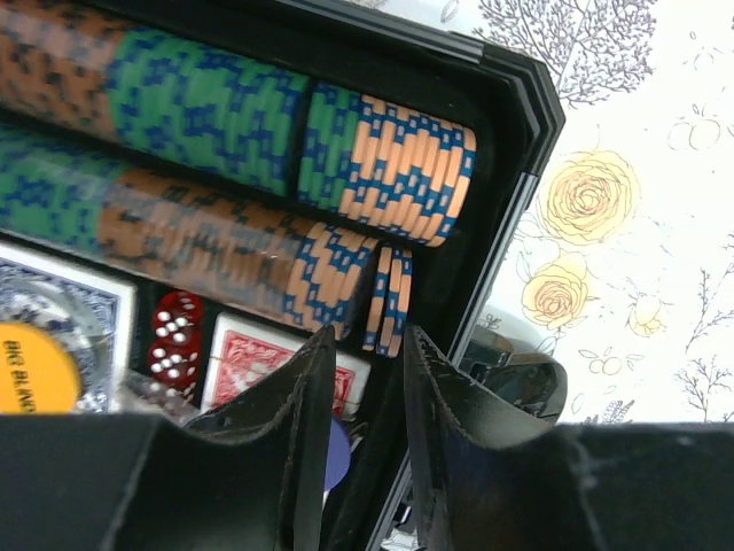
For alignment with the blue deck @ (57, 304), what lateral step should the arm take?
A. left 0.127 meters
B. right 0.127 meters
A
What is the projected distance from the fingertips to the blue deck @ (57, 304) along the approach direction?
A. 0.060 meters
B. 0.127 meters
C. 0.028 meters
C
Is the gripper pointing at the red card deck @ (247, 370) tightly enough, meaning within 0.033 meters?
A. Yes
B. No
B
how far till the fingertips are even with the red card deck @ (247, 370)
0.010 meters
The yellow button @ (34, 373) sideways from the fingers: how far?
A. left 0.138 meters
B. right 0.138 meters
A
